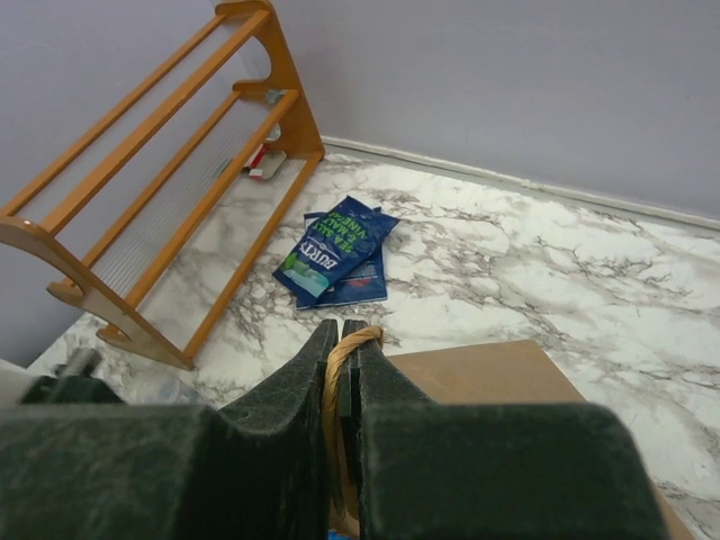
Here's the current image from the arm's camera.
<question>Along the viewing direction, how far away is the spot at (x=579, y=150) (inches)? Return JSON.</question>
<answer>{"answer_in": 25.2}</answer>
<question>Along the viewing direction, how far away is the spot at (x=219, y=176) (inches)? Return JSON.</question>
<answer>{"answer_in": 26.4}</answer>
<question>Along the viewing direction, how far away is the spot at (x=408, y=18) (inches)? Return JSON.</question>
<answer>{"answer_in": 25.1}</answer>
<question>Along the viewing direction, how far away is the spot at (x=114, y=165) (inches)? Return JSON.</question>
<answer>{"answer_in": 18.8}</answer>
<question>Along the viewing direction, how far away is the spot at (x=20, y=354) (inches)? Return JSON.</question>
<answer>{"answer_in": 30.0}</answer>
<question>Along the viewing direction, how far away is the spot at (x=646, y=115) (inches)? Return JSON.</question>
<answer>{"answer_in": 21.8}</answer>
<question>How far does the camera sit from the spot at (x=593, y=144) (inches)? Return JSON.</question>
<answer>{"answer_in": 24.5}</answer>
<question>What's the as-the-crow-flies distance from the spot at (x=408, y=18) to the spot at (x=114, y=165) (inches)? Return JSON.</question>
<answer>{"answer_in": 17.7}</answer>
